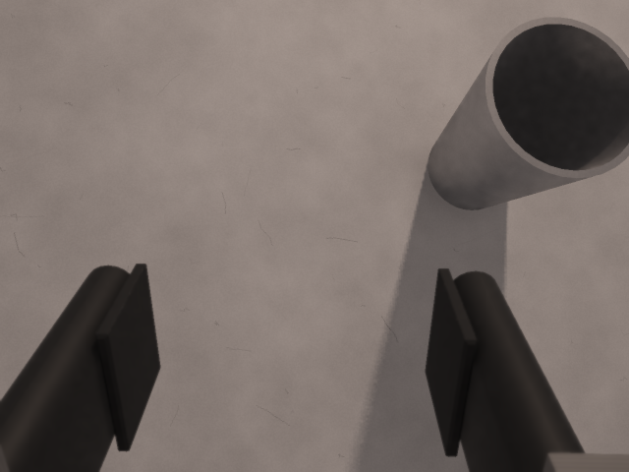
Looking through the camera, the cup seen at [543, 110] is about 27.7 cm away.
Looking through the camera, the spot at [224, 262] is about 28.8 cm away.
Looking through the camera, the spot at [616, 230] is about 32.2 cm away.
